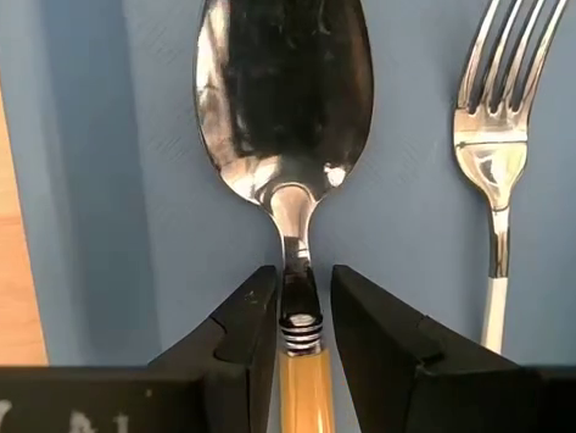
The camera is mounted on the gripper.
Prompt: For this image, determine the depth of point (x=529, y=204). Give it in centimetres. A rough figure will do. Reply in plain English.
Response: Relative to the camera, point (x=529, y=204) sits at a depth of 12cm.

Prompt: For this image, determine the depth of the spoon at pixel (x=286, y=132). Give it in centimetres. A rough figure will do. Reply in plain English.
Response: Relative to the camera, the spoon at pixel (x=286, y=132) sits at a depth of 10cm.

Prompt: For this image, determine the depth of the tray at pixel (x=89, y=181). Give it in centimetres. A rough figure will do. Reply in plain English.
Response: Relative to the camera, the tray at pixel (x=89, y=181) sits at a depth of 10cm.

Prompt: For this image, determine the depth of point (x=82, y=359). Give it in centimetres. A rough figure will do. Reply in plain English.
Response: Relative to the camera, point (x=82, y=359) sits at a depth of 10cm.

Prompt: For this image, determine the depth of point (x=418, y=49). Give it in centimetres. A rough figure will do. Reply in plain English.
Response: Relative to the camera, point (x=418, y=49) sits at a depth of 11cm.

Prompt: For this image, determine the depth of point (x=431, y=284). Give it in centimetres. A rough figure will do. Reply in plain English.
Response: Relative to the camera, point (x=431, y=284) sits at a depth of 12cm.

